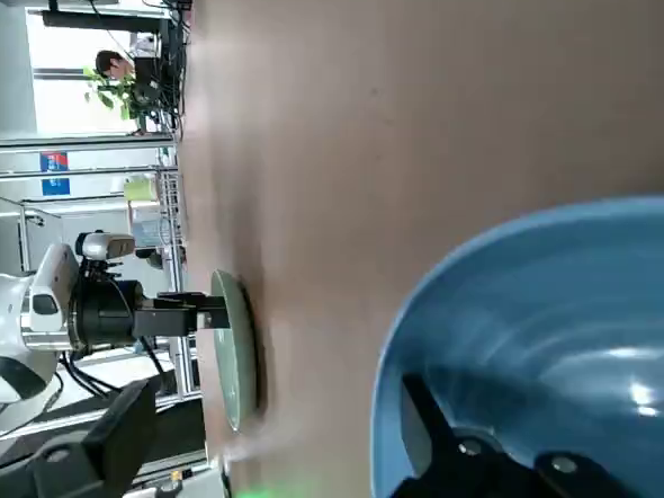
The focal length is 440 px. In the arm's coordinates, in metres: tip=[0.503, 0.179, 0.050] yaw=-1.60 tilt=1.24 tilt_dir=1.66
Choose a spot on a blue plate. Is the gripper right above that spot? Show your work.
Blue plate: at (532, 331)
Going straight down, the gripper lands at: (418, 354)
Gap right in the image: about 0.053 m
Gap up in the image: about 0.035 m
Image right, in the arm's axes = (cos(yaw), sin(yaw)) = (cos(-1.60), sin(-1.60)) = (-0.029, -1.000)
Image up, in the arm's axes = (-sin(yaw), cos(yaw)) = (1.000, -0.029)
Move = gap right * image right + gap up * image up = 0.053 * (-0.029, -1.000) + 0.035 * (1.000, -0.029) = (0.033, -0.054) m
New position = tip + move = (0.503, 0.179) + (0.033, -0.054) = (0.536, 0.125) m
Length of the move = sqrt(0.033^2 + (-0.054)^2) = 0.063 m
Lined up (within 0.02 m)? 0.063 >= 0.02, so no
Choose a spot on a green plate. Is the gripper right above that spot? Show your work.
Green plate: at (242, 399)
Going straight down, the gripper lands at: (418, 354)
Gap right in the image: about -0.289 m
Gap up in the image: about -0.203 m
Image right, in the arm's axes = (cos(yaw), sin(yaw)) = (cos(-1.60), sin(-1.60)) = (-0.029, -1.000)
Image up, in the arm's axes = (-sin(yaw), cos(yaw)) = (1.000, -0.029)
Move = gap right * image right + gap up * image up = -0.289 * (-0.029, -1.000) + (-0.203) * (1.000, -0.029) = (-0.195, 0.295) m
New position = tip + move = (0.503, 0.179) + (-0.195, 0.295) = (0.308, 0.474) m
Length of the move = sqrt((-0.195)^2 + 0.295^2) = 0.354 m
Lined up (within 0.02 m)? 0.354 >= 0.02, so no
